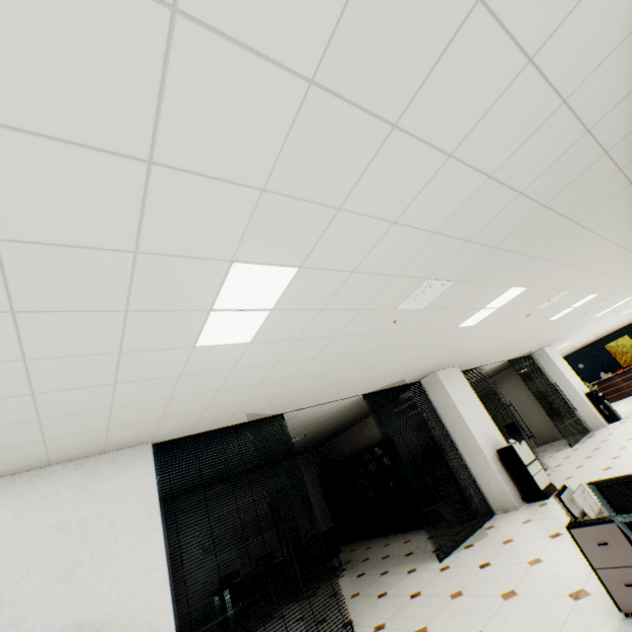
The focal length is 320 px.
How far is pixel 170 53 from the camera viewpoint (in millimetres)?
1007

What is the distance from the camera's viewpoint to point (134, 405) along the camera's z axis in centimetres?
303

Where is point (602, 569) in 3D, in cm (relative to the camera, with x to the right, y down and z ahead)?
(234, 207, 258)

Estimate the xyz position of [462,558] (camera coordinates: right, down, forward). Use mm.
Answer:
(2317, 3830, 4992)

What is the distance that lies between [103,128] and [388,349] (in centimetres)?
408

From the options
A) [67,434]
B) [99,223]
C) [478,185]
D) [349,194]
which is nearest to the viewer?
[99,223]

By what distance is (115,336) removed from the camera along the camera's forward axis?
2066 mm

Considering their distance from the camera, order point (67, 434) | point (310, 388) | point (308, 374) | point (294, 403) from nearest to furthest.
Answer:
point (67, 434) → point (308, 374) → point (310, 388) → point (294, 403)

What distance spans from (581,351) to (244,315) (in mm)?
24004

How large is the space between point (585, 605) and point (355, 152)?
4.24m

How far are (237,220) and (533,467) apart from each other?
756 cm

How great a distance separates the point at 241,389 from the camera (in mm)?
3740

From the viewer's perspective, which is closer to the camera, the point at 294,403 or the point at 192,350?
the point at 192,350

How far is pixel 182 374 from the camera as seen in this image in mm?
2867

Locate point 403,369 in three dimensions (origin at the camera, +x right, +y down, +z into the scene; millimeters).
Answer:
(1685, 1038, 6094)

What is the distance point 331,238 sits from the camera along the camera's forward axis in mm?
2055

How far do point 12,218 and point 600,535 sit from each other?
437 centimetres

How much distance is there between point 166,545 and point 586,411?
13466 mm

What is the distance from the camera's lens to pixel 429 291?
11.1 feet

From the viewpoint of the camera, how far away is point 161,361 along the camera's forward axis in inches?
100

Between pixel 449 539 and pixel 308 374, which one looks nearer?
pixel 308 374

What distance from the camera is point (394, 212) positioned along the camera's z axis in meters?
2.07

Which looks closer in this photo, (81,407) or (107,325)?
(107,325)
